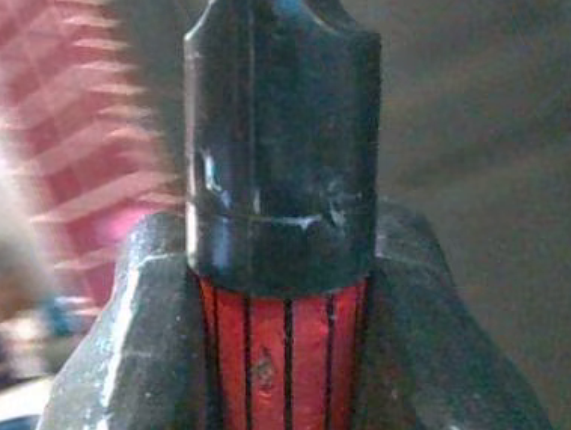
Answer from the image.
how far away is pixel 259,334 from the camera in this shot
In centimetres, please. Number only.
7.0
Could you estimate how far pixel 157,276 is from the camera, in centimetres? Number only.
7.0
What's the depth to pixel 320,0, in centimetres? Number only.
6.3
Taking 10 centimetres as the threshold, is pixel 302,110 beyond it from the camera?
no
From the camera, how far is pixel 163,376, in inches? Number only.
2.3
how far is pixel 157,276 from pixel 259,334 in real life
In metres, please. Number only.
0.013
